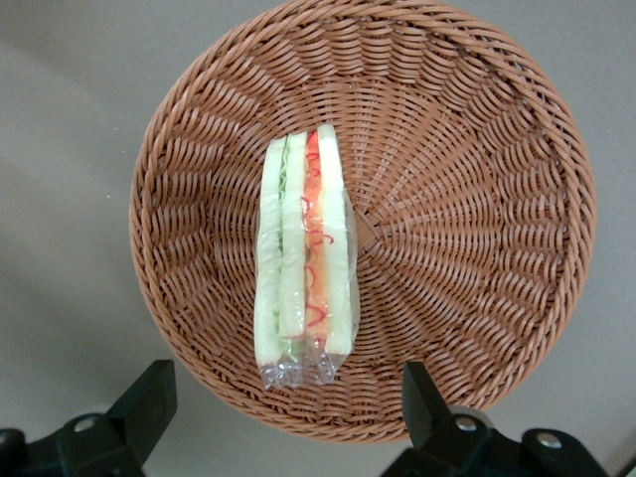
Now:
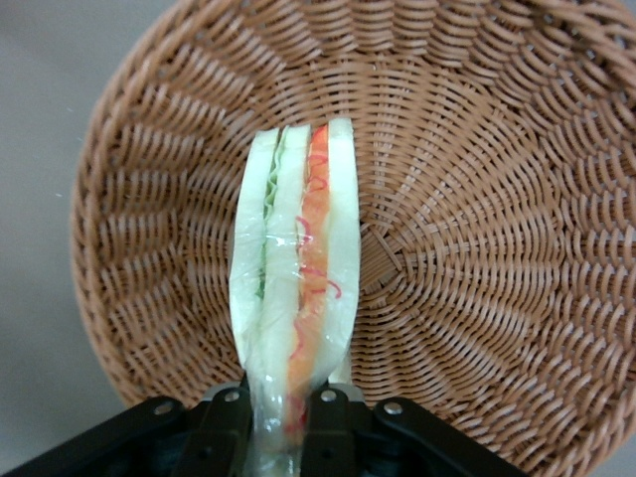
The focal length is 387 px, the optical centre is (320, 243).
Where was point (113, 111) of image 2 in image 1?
[161, 130]
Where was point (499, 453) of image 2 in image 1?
[461, 375]
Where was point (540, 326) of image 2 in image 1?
[489, 277]
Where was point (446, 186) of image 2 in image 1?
[409, 172]
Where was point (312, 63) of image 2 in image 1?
[303, 85]
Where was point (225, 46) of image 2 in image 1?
[239, 78]
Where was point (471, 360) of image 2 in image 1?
[438, 307]
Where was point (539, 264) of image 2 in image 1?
[484, 229]
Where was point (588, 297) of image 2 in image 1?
[521, 251]
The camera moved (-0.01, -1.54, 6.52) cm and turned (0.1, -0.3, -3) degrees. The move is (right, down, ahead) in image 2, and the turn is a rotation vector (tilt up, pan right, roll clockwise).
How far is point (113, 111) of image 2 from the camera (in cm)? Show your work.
Match in image 1: (161, 130)
Lens distortion: small
Corrected for the turn = (161, 130) rotated by (-0.1, 0.3, 3) degrees = (170, 123)
Disparity in x = 170 − 113 = 57 px
Pixels from centre = 170 − 320 = -150 px
Depth = (focal length × move right − pixels from centre × move ahead) / disparity = (387 × (-0.01) − (-150) × 6.52) / 57 = (-3.87 − (-978)) / 57 = 974.13 / 57 = 17.1 cm
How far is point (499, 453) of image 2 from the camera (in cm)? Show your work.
Match in image 1: (461, 375)
Lens distortion: small
Corrected for the turn = (461, 375) rotated by (-0.1, 0.3, 3) degrees = (456, 383)
Disparity in y = 383 − 453 = -70 px
Pixels from centre = 383 − 243 = 140 px
Depth = (focal length × move down − pixels from centre × move ahead) / disparity = (387 × (-1.54) − 140 × 6.52) / (-70) = (-595.98 − 912.8) / (-70) = -1508.78 / (-70) = 21.6 cm
